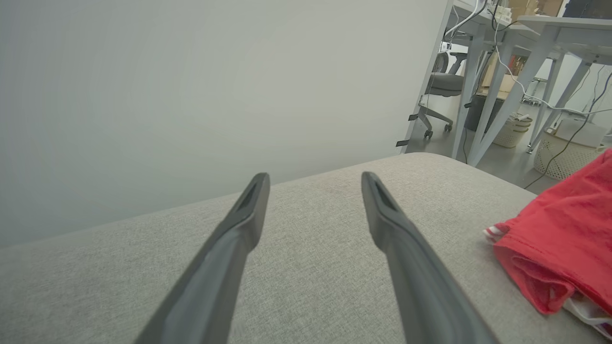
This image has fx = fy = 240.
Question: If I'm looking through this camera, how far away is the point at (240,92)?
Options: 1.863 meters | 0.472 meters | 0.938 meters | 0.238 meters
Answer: 0.472 meters

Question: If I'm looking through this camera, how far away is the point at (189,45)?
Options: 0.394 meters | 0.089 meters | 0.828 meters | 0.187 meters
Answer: 0.394 meters

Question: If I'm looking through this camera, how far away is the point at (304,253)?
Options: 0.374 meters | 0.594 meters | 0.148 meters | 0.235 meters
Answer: 0.235 meters

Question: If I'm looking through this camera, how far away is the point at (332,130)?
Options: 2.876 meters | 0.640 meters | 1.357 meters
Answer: 0.640 meters

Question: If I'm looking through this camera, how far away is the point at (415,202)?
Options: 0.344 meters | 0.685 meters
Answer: 0.344 meters

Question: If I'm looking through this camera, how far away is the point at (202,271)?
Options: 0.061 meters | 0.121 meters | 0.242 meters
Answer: 0.061 meters

